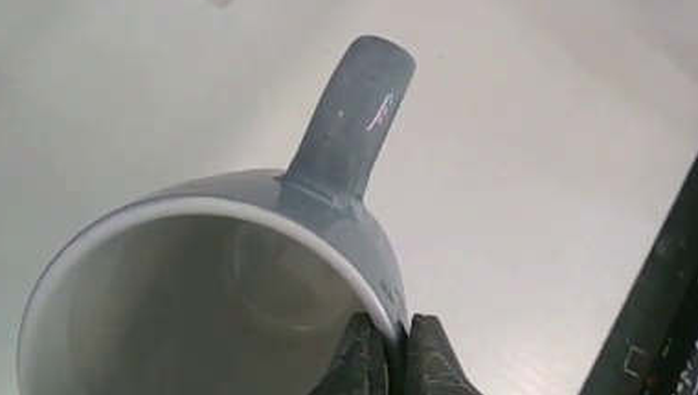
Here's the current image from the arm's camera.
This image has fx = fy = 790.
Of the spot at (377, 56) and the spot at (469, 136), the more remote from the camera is the spot at (469, 136).
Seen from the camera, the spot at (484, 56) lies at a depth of 39 cm.
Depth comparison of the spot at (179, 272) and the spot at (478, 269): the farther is the spot at (478, 269).
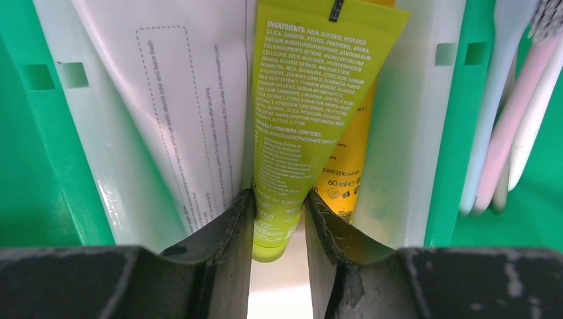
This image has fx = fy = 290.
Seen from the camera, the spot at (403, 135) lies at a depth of 11 cm.
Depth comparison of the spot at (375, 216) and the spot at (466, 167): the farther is the spot at (375, 216).
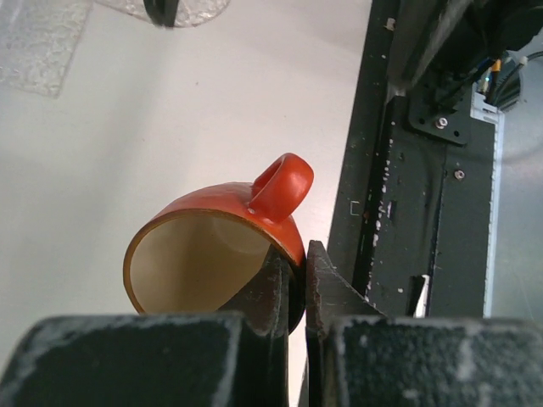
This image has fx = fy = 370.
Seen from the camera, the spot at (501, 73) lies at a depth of 38 cm.
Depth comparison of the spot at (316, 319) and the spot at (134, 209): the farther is the spot at (134, 209).
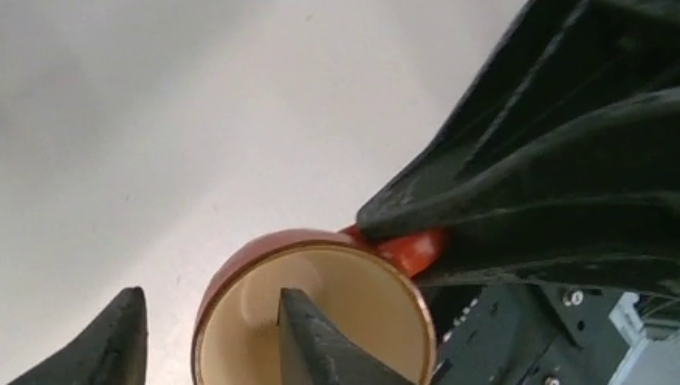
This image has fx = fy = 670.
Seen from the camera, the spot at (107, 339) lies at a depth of 10 cm.
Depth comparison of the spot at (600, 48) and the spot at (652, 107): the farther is the spot at (600, 48).
